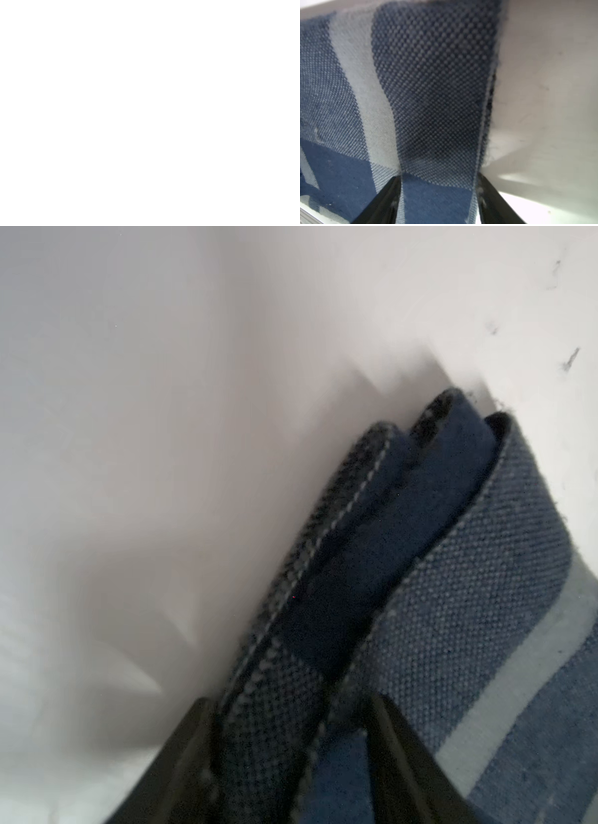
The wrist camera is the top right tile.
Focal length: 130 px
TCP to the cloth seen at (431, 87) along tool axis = 0.3 inches.
